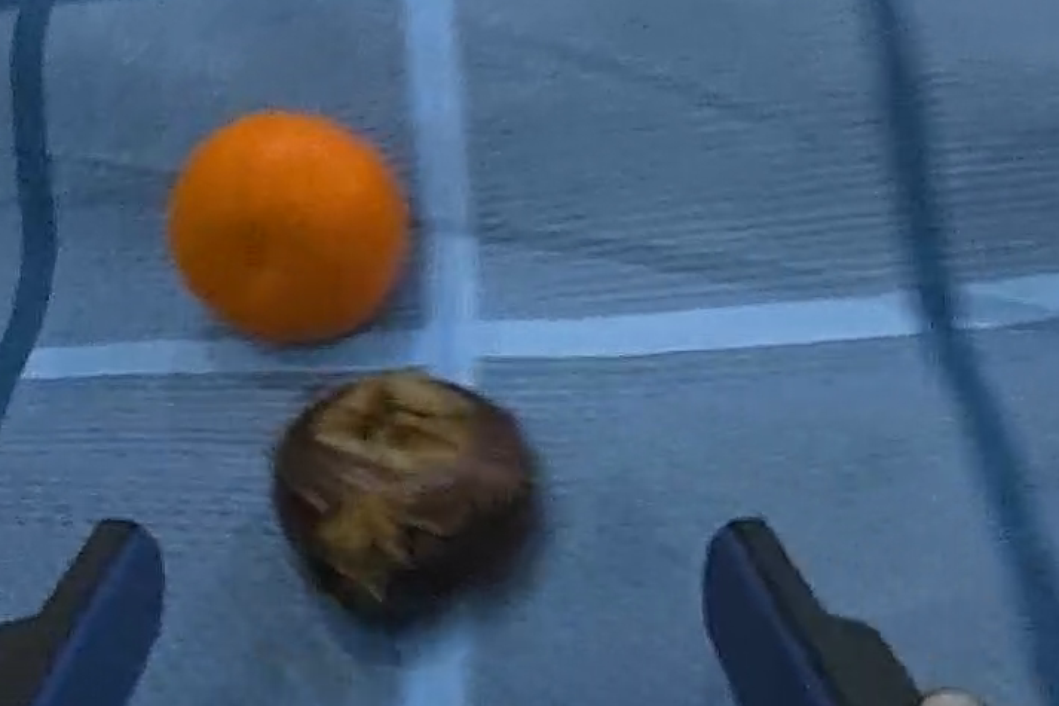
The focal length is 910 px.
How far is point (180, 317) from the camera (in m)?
0.203
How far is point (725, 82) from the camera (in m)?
0.188
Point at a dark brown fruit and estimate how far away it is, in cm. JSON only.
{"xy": [398, 479], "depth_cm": 13.6}
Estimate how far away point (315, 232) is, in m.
0.170
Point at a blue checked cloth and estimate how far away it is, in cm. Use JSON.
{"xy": [902, 225], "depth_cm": 17.9}
